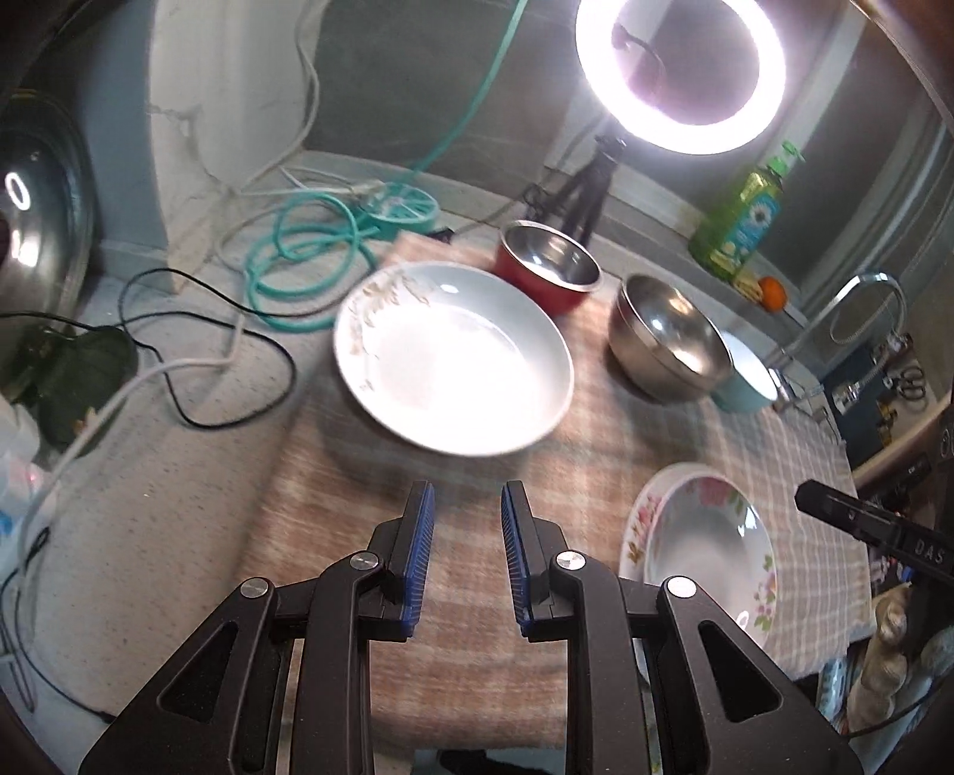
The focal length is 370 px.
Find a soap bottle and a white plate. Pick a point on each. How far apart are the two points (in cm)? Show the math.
Soap bottle: pixel (730, 235), depth ~ 42.9 cm
White plate: pixel (445, 353), depth ~ 29.2 cm
Offset in the image plane ~ 48.2 cm
Depth offset = 42.9 - 29.2 = 13.7 cm
Straight-line distance = sqrt(offset in the image plane**2 + depth offset**2) = sqrt(48.2**2 + 13.7**2) = 50.1 cm
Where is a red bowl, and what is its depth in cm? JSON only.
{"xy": [538, 257], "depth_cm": 36.8}
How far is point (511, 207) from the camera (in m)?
0.479
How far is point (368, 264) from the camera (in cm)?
37.5
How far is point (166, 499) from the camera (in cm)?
18.7
